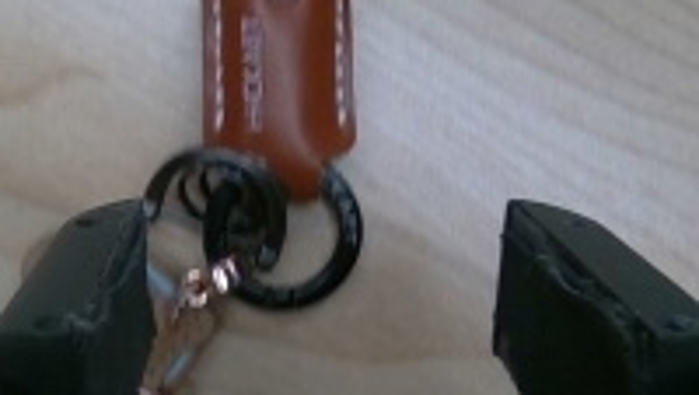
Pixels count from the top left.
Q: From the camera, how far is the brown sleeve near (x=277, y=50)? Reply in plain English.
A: The camera sees the brown sleeve near (x=277, y=50) at a depth of 4.9 inches.
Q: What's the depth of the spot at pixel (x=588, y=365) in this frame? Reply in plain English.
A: In this image, the depth of the spot at pixel (x=588, y=365) is roughly 3.2 inches.
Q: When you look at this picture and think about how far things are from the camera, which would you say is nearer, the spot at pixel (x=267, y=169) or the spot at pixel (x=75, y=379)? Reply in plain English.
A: Out of the spot at pixel (x=267, y=169) and the spot at pixel (x=75, y=379), closest to the camera is the spot at pixel (x=75, y=379).
